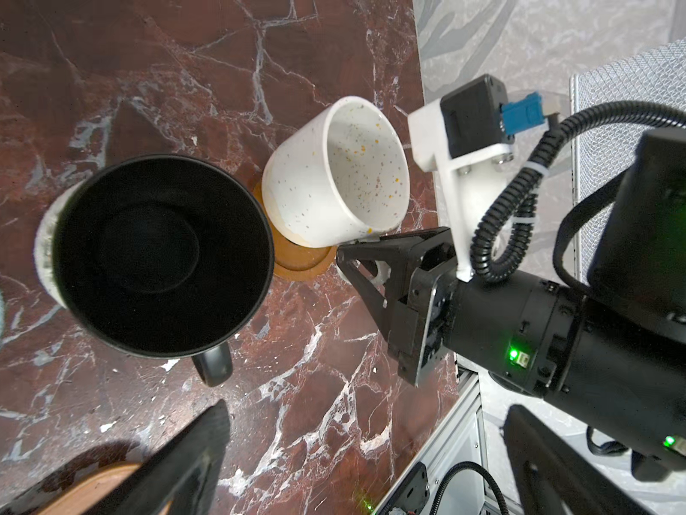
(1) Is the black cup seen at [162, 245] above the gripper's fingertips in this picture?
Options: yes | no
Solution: yes
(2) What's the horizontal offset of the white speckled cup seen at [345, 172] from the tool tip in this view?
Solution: 15 mm to the left
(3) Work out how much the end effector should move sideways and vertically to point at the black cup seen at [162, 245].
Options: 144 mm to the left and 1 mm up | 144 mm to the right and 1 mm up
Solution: 144 mm to the left and 1 mm up
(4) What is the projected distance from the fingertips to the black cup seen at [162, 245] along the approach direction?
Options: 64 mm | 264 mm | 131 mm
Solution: 131 mm
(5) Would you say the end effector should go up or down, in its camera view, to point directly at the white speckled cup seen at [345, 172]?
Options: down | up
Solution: up
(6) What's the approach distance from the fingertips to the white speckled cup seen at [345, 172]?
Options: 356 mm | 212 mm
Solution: 212 mm
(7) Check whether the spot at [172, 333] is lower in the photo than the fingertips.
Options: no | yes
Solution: no
